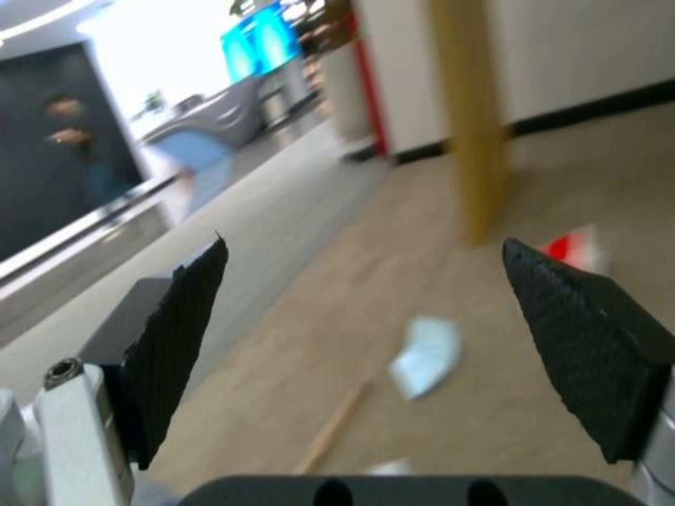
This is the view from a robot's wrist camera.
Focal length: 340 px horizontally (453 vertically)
1. At what distance from the camera does the mask @ column 425, row 355 appear?
Roughly 612 mm from the viewpoint.
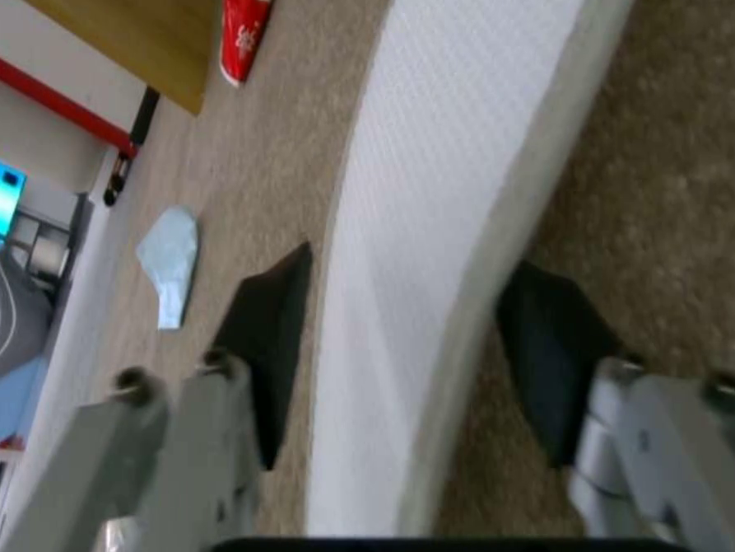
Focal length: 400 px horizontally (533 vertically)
2. At what distance from the camera does the surface at column 701, row 261 appear?
Roughly 100 mm from the viewpoint.
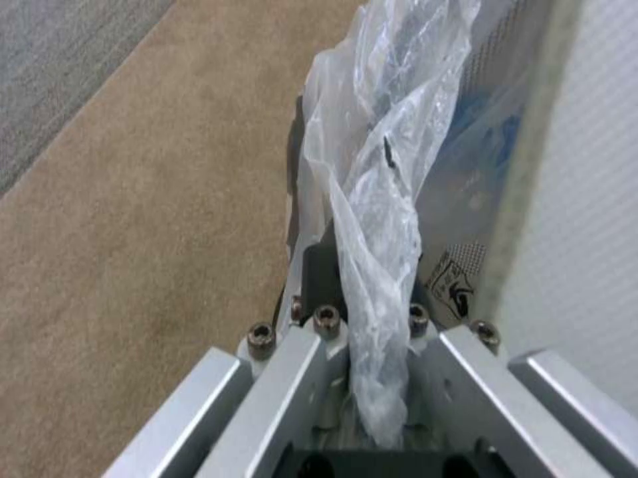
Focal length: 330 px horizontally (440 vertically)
3. At what distance from the camera does the surface at column 477, row 414 appear?
Roughly 75 mm from the viewpoint.
